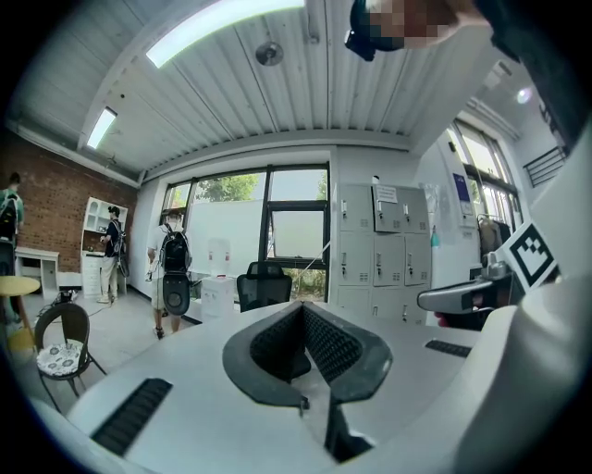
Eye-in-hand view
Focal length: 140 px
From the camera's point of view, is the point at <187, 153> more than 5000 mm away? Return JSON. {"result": false}
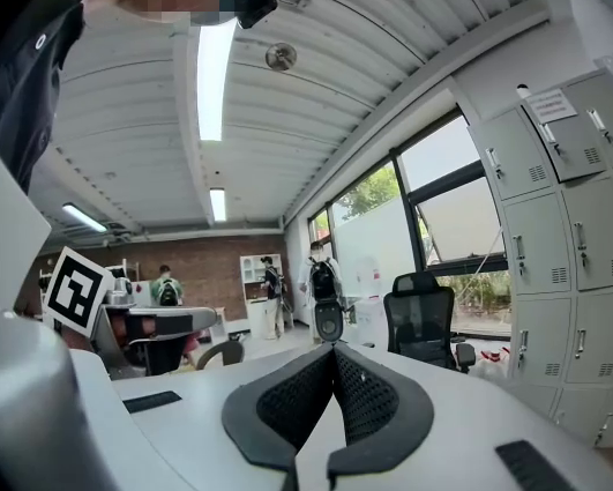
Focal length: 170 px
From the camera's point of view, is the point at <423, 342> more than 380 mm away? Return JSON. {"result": true}
